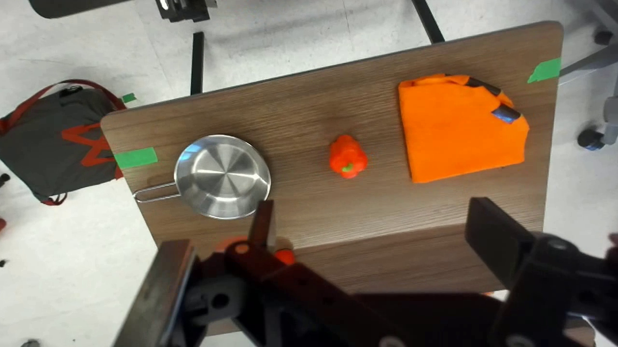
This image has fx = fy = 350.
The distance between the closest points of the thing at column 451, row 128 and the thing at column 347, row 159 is 6.5 cm.
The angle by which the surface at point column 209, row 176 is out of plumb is 79°.
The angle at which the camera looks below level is 64°.
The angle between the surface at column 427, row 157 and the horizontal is 2°.
